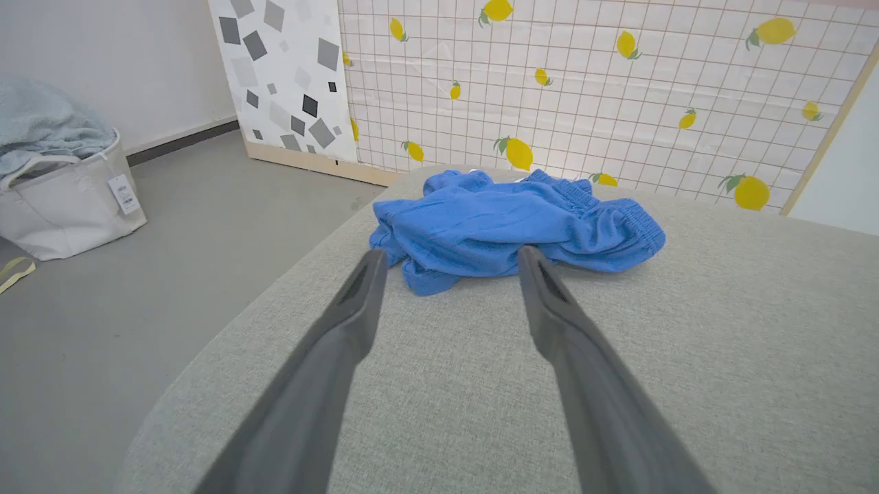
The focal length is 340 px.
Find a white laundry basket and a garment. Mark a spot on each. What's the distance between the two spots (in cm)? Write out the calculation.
White laundry basket: pixel (62, 192), depth: about 85.3 cm
Garment: pixel (508, 226), depth: about 27.5 cm
Difference in the image plane: about 105.3 cm
Depth difference = 85.3 - 27.5 = 57.8 cm
Total distance = sqrt(difference in the image plane^2 + depth difference^2) = sqrt(105.3^2 + 57.8^2) = 120.1 cm
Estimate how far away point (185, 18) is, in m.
1.423
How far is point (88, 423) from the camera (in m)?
0.546
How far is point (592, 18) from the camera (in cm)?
76.8
